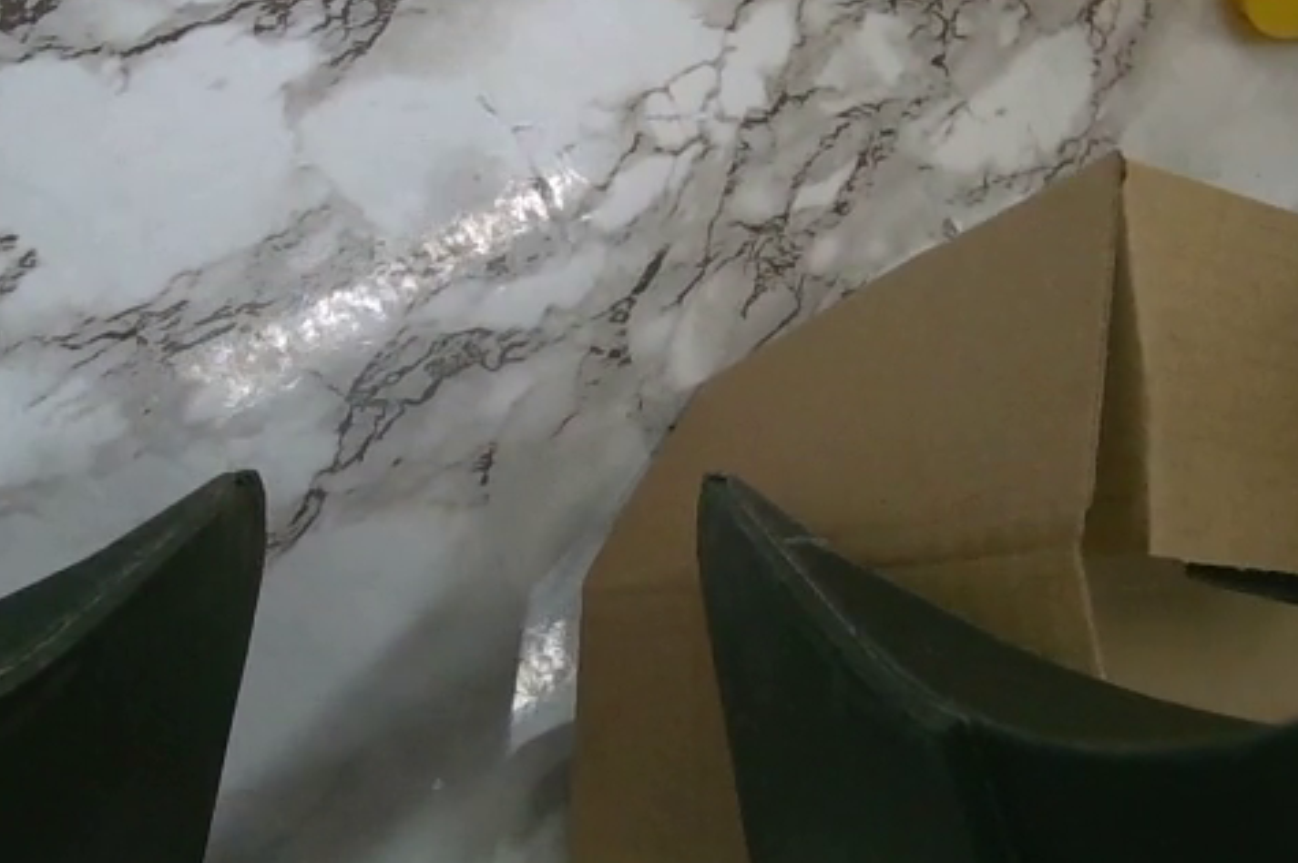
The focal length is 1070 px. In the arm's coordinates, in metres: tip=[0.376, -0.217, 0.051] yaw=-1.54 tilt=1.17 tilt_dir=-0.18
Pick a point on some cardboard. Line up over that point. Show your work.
Cardboard: at (1121, 386)
Where the gripper would land: (400, 523)
Error right in the picture ≈ 0.060 m
Error up in the picture ≈ 0.009 m
Picture right, in the arm's axes = (cos(yaw), sin(yaw)) = (cos(-1.54), sin(-1.54)) = (0.031, -1.000)
Picture up, in the arm's axes = (-sin(yaw), cos(yaw)) = (1.000, 0.031)
Move = error right * picture right + error up * picture up = 0.060 * (0.031, -1.000) + 0.009 * (1.000, 0.031) = (0.011, -0.060) m
Target = tip + move = (0.376, -0.217) + (0.011, -0.060) = (0.387, -0.277) m
Distance to move = sqrt(0.011^2 + (-0.060)^2) = 0.061 m
Lined up before moving (within 0.02 m)? 0.061 >= 0.02, so no
